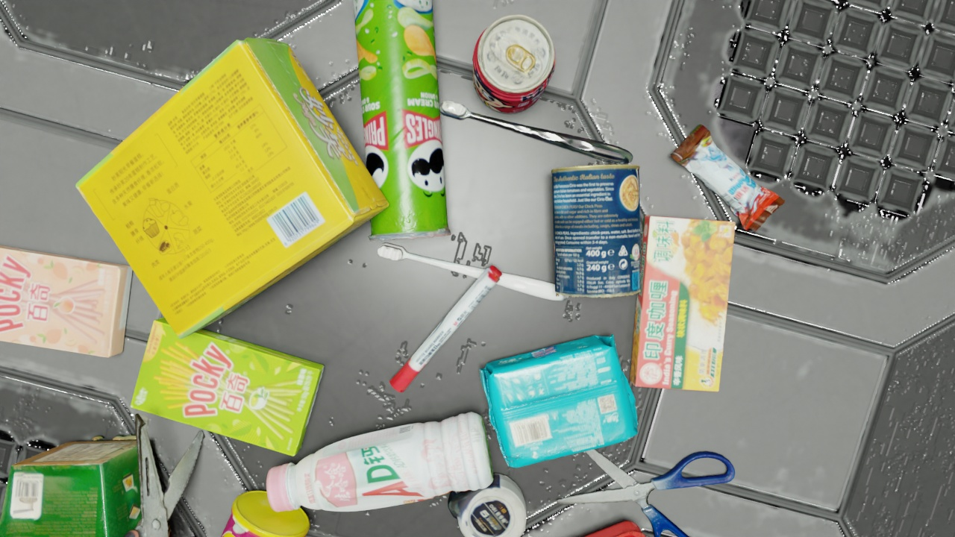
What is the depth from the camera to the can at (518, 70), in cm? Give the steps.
Edges: (513, 15), (513, 113)
Real size across the view ≈ 8.2 cm
Size in pixels = 113 - 15 = 98 px
Focal length ≈ 680 px
Distance = focal length · real size / size in pixels = 680 · 8.2 / 98 = 56.9 cm
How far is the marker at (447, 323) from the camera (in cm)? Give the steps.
Edges: (497, 268), (394, 388)
Real size across the view ≈ 14.4 cm
Size in pixels = √((497 - 394)² + (388 - 268)²) = 158 px
Distance = focal length · real size / size in pixels = 680 · 14.4 / 158 = 62.0 cm
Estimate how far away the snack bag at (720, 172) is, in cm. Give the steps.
Edges: (685, 137), (767, 218)
Real size across the view ≈ 10.4 cm
Size in pixels = √((767 - 685)² + (218 - 137)²) = 115 px
Distance = focal length · real size / size in pixels = 680 · 10.4 / 115 = 61.5 cm
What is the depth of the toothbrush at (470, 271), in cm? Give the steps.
Edges: (378, 249), (563, 296)
Real size across the view ≈ 17.4 cm
Size in pixels = √((563 - 378)² + (296 - 249)²) = 191 px
Distance = focal length · real size / size in pixels = 680 · 17.4 / 191 = 61.9 cm
